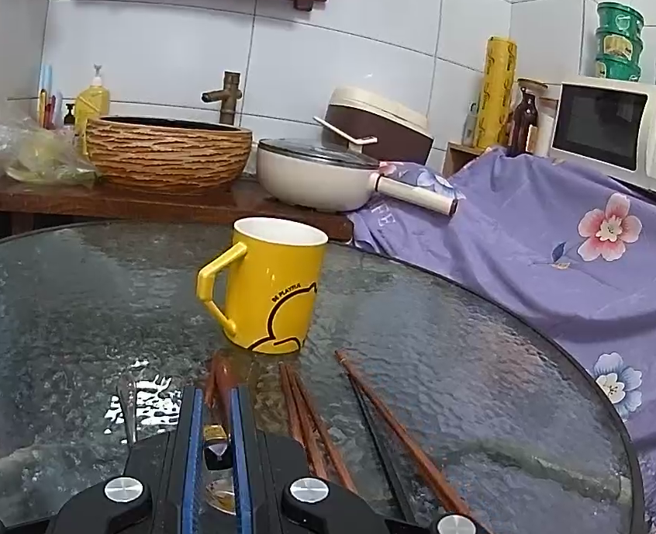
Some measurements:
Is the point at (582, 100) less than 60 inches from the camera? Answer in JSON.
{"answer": true}
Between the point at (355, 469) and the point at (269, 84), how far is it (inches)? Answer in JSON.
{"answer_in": 48.4}
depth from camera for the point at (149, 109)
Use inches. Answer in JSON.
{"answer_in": 48.4}
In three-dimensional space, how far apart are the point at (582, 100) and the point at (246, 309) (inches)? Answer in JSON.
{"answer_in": 45.2}
